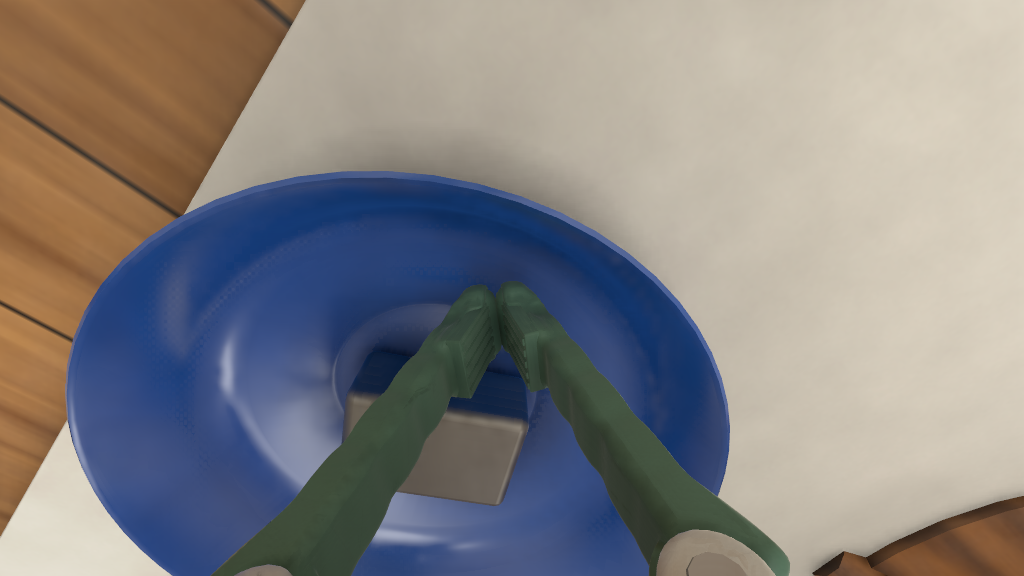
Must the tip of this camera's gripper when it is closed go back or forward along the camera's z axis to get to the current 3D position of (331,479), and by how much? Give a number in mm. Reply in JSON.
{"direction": "back", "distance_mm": 88}

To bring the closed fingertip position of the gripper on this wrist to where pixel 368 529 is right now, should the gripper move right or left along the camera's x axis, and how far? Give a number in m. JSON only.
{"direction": "left", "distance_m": 0.029}

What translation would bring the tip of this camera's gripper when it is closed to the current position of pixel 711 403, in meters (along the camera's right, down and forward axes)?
(0.095, 0.040, -0.001)

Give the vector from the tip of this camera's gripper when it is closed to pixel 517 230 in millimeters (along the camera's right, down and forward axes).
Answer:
(8, -38, 2)

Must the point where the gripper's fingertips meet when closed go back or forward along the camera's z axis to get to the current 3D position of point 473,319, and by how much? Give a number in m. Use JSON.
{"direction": "back", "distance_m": 0.029}

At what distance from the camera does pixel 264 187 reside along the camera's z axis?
0.416 ft

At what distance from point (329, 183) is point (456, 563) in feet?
0.91

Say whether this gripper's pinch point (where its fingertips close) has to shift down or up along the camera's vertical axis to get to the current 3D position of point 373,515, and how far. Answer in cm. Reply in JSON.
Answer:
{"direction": "down", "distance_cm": 4.4}

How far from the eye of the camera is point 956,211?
220 mm

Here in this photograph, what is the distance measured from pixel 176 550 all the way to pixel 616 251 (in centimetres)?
27.8

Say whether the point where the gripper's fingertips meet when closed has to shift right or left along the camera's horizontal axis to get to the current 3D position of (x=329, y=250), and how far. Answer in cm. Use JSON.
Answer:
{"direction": "left", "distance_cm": 8.5}

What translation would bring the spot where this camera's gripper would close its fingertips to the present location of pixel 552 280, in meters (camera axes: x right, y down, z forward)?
(0.027, -0.016, 0.029)

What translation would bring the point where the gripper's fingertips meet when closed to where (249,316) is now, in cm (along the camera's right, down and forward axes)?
(-13.4, 0.3, 3.2)

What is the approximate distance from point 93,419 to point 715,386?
0.890ft

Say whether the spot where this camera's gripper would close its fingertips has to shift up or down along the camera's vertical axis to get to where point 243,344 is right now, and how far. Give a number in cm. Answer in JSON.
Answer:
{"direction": "down", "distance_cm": 2.0}

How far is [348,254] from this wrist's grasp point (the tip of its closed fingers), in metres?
0.09

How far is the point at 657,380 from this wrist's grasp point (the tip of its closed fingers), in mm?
98

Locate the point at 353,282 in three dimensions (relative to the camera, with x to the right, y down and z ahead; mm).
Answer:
(-86, -3, 211)

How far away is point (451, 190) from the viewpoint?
0.13 m

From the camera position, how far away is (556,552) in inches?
10.46
